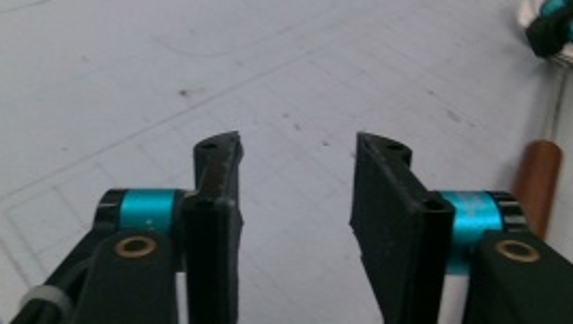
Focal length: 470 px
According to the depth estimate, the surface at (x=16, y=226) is 16.4 centimetres from the camera.
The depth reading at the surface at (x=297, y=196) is 20.0 centimetres.
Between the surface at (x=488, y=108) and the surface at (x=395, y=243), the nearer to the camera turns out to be the surface at (x=395, y=243).
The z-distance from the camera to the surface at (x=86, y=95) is 21.8 centimetres.
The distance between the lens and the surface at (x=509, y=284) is 6.5 centimetres.
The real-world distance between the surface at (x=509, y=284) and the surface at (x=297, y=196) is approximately 13.8 centimetres.
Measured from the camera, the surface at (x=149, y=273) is 6.3 centimetres away.
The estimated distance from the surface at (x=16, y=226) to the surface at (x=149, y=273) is 12.9 centimetres.
